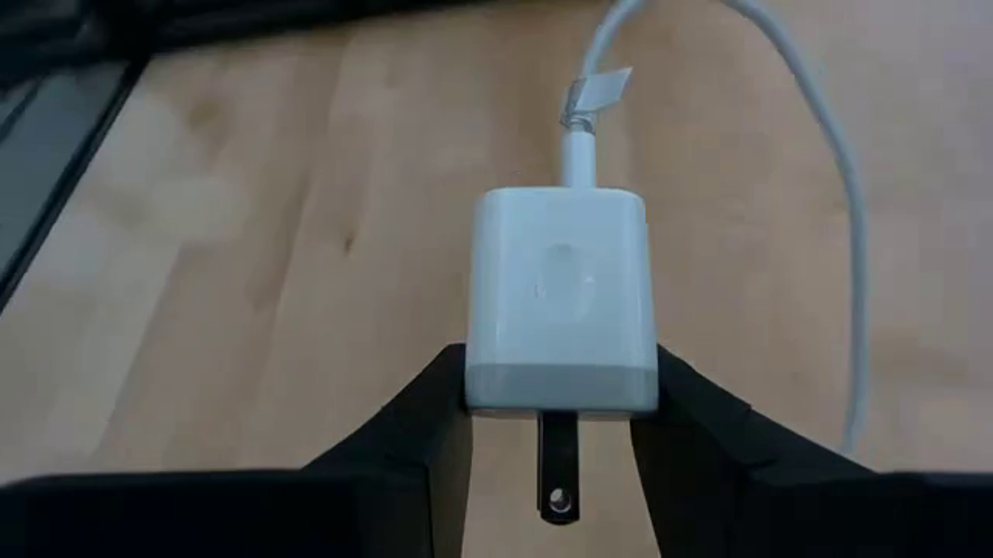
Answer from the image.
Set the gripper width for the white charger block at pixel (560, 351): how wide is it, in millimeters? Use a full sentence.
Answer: The true width of the white charger block at pixel (560, 351) is 31 millimeters.
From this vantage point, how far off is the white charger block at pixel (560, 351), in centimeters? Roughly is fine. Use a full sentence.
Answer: The distance from the camera to the white charger block at pixel (560, 351) is 8 centimeters.
